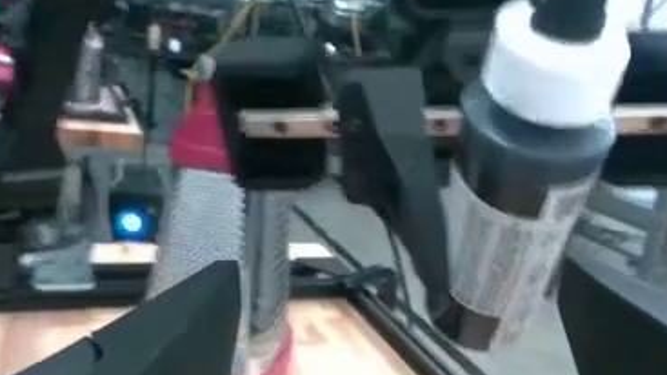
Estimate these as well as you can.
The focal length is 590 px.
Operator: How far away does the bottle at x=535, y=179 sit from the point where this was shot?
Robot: about 12.3 centimeters
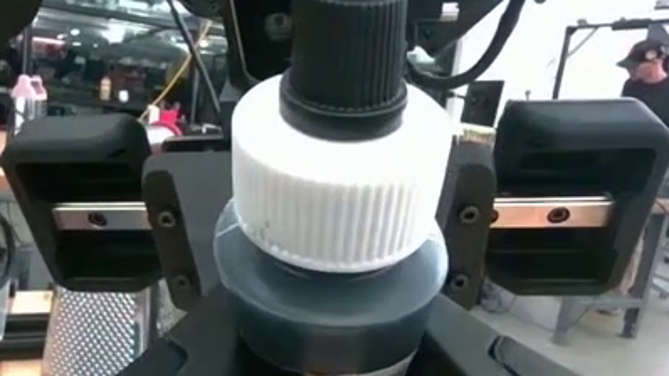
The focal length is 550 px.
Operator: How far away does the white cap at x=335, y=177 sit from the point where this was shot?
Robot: about 6.3 centimeters
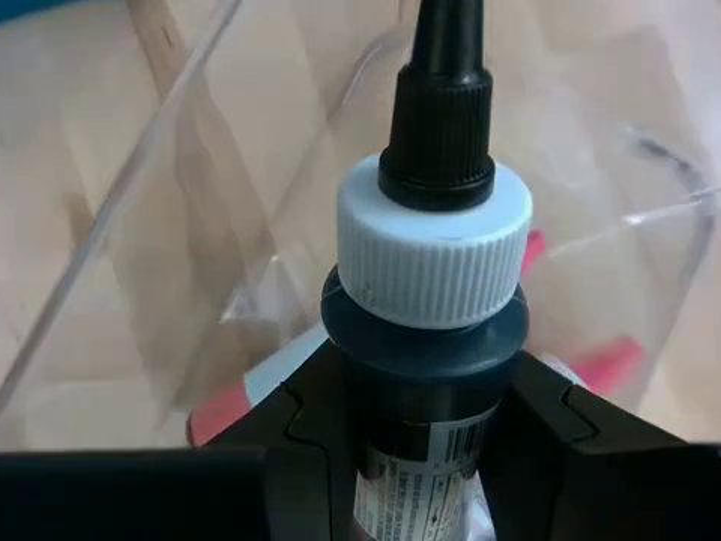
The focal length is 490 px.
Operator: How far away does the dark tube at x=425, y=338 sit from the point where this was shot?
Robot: about 6.7 centimeters
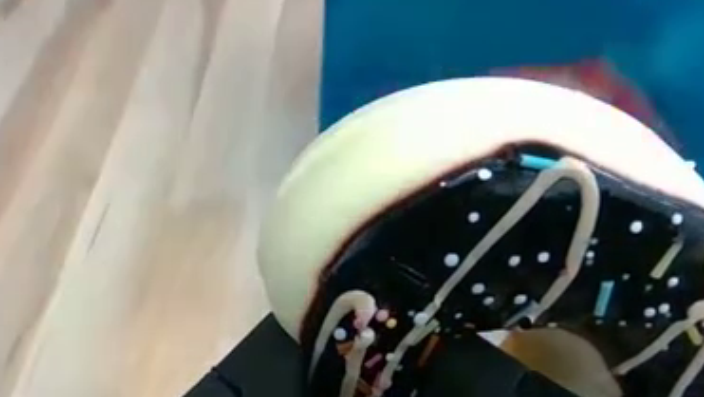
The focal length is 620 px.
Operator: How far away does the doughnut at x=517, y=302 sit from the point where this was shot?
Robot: about 7.7 centimeters
